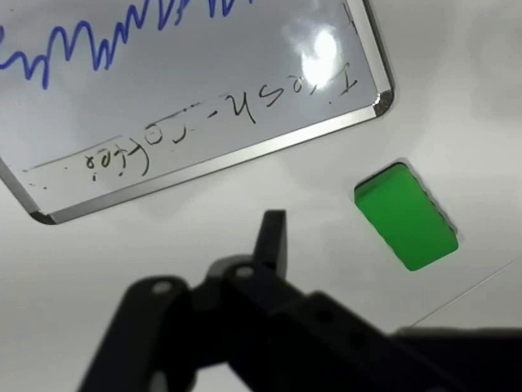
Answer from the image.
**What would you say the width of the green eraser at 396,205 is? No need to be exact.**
6 cm.

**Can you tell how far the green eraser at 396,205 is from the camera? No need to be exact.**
42 cm.

